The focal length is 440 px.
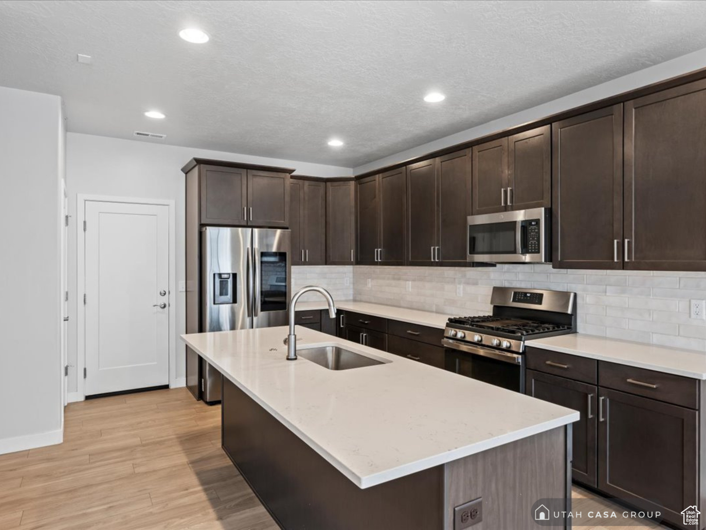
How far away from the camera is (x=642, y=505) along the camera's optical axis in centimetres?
234

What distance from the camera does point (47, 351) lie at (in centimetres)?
336

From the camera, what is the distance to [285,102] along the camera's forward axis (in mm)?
3463

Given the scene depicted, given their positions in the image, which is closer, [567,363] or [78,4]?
[78,4]

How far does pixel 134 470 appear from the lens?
3010 millimetres

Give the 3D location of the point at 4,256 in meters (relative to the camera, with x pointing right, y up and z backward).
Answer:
(-2.57, 0.06, -3.22)

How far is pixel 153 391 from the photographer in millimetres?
4762

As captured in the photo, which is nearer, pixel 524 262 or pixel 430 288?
pixel 524 262

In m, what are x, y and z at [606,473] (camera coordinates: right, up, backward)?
(1.45, -1.19, -2.50)

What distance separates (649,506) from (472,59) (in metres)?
2.71

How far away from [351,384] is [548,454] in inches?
31.2

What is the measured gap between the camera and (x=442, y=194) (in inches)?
160

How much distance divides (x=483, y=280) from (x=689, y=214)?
187 cm

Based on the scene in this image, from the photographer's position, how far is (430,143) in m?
4.75

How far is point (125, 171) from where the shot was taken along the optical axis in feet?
15.0

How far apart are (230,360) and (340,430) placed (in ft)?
3.74

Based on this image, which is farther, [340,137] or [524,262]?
[340,137]

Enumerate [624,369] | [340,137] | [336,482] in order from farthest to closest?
[340,137] → [624,369] → [336,482]

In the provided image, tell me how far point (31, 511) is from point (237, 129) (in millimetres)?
3295

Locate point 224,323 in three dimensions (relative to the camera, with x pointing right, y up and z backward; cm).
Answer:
(-131, -60, -442)

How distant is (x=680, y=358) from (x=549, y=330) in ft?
2.73

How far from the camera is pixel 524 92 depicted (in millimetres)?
3281

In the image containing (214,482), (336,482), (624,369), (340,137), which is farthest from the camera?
(340,137)
